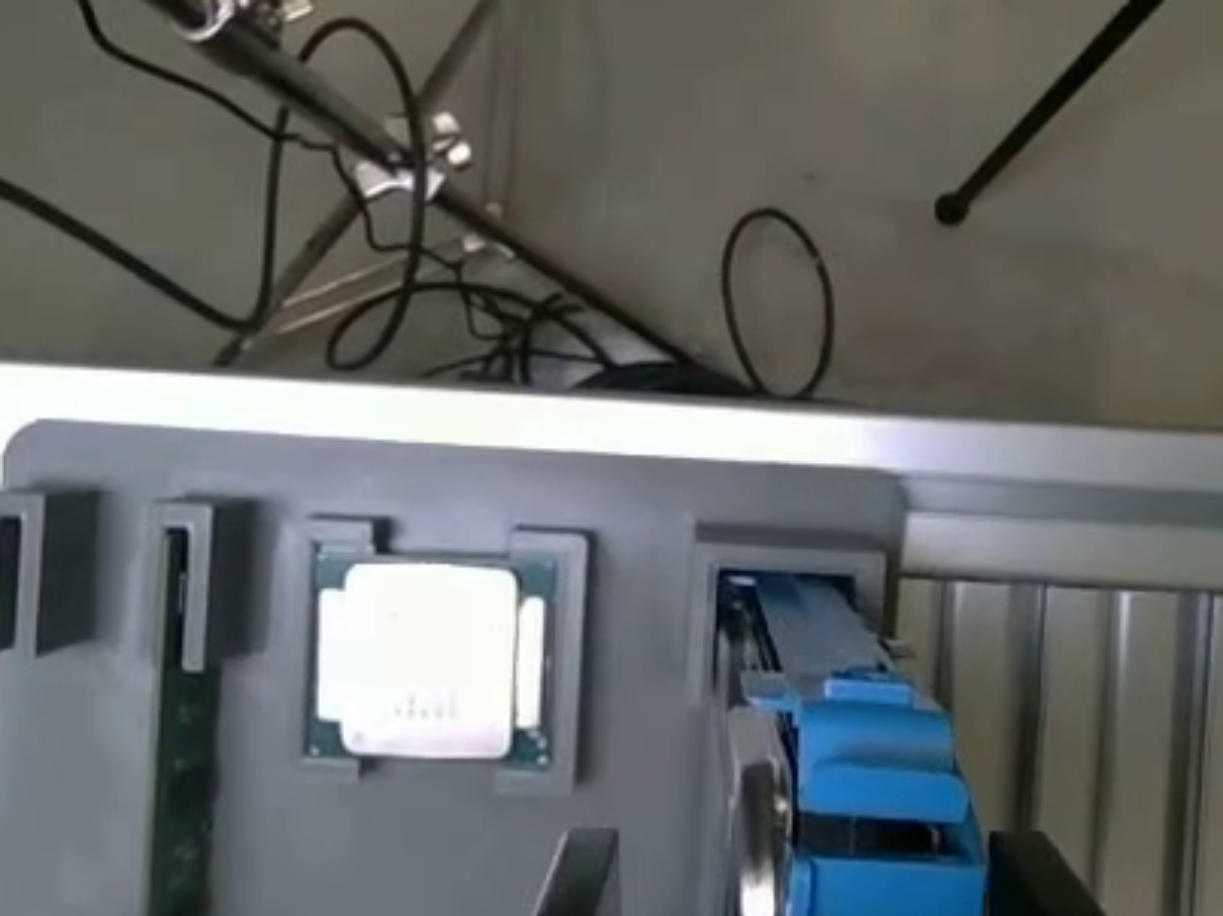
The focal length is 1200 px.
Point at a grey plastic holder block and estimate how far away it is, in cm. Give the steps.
Pixel: (31, 589)
Endpoints: (33, 492), (33, 653)
Apparent span = 653 - 492 = 161 px
Actual span ~ 3.4 cm
Depth = focal length * actual span / apparent span = 1200 * 3.4 / 161 = 25.3 cm
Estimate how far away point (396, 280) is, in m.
0.949
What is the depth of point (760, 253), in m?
1.101
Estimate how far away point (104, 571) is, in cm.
27.2
